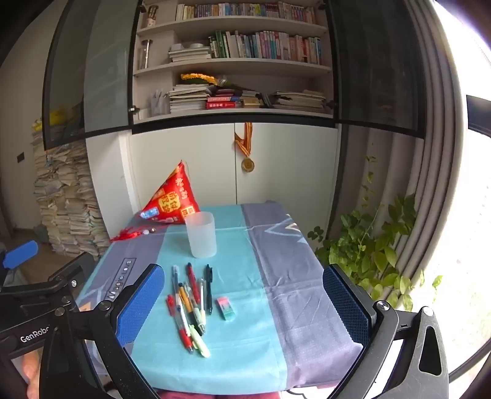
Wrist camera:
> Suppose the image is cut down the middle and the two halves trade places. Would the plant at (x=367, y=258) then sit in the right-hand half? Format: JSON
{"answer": "no"}
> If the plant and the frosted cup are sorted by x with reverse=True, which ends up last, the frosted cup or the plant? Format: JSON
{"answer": "the frosted cup"}
